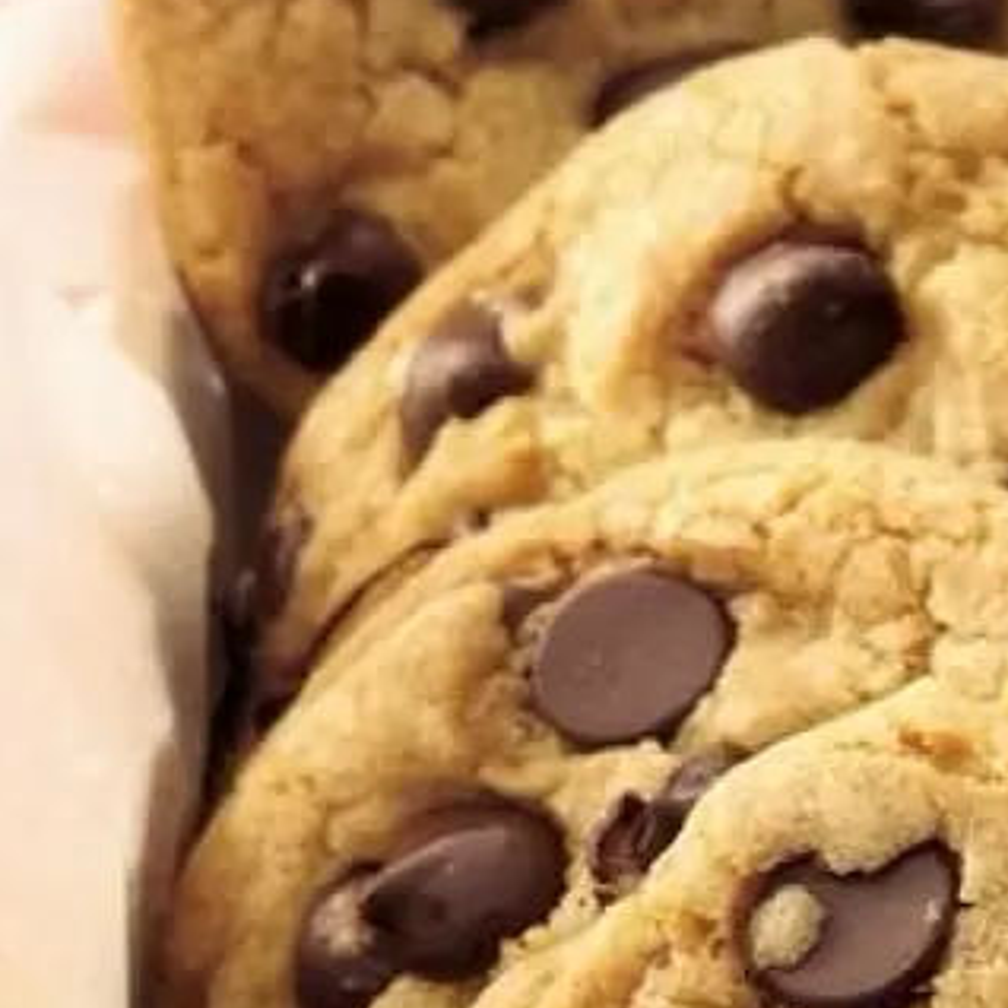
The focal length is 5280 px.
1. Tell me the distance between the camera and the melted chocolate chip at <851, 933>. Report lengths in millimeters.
285
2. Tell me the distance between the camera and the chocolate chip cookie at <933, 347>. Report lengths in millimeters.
324
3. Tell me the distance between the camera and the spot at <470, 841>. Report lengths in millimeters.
307
